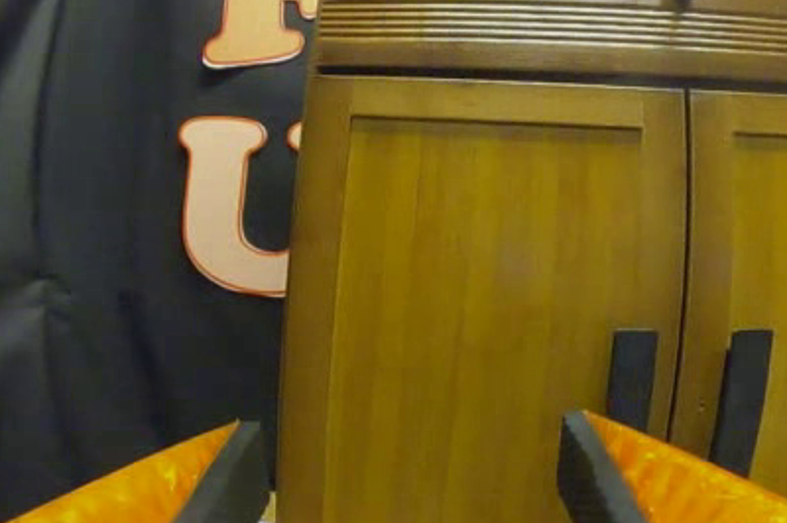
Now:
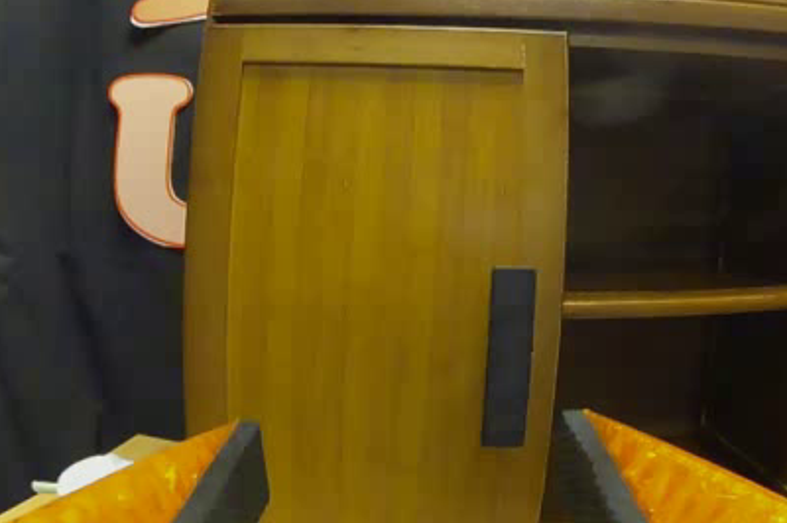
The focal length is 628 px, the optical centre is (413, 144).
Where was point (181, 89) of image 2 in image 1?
[255, 133]
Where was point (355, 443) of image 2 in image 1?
[456, 504]
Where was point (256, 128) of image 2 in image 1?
[366, 185]
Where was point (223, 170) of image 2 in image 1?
[330, 226]
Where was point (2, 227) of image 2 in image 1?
[64, 264]
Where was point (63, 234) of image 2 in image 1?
[127, 274]
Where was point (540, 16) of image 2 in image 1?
[653, 72]
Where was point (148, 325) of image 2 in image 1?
[213, 368]
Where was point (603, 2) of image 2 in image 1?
[716, 58]
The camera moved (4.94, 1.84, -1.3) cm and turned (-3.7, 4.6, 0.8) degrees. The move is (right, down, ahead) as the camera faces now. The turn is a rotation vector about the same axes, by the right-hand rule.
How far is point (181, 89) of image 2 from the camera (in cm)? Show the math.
Match in image 1: (255, 133)
Lens distortion: too large to triangulate
Estimated depth ≈ 98.7 cm
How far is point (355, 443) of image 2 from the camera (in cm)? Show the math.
Match in image 1: (456, 504)
Lens distortion: too large to triangulate
Estimated depth ≈ 43.6 cm
